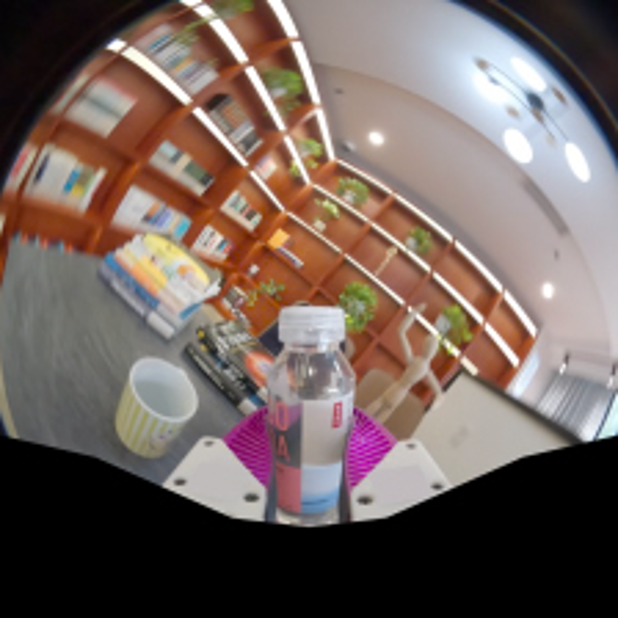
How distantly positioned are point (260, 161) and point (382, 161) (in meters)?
1.25

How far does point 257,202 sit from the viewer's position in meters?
2.22

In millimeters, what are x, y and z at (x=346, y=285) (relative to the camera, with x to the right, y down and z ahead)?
(357, -221, 2391)

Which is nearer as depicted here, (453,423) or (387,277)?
(453,423)

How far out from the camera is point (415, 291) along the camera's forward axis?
216.3cm

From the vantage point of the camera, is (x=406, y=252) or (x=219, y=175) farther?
(x=406, y=252)

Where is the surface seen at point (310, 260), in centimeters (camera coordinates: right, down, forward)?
(-0.2, -48.7, 247.0)

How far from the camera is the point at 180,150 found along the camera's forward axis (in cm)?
117.2

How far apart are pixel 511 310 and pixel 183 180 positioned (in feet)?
10.76

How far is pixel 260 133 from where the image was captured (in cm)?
163.6

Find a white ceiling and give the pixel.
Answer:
(456, 70)

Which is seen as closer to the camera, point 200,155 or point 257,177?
point 200,155

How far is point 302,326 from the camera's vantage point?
0.10 metres

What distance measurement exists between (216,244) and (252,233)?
19.42 inches

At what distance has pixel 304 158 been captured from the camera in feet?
6.70

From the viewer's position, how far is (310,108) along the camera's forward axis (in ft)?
5.20

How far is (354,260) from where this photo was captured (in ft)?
7.68

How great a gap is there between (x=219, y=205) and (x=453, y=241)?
86.28 inches
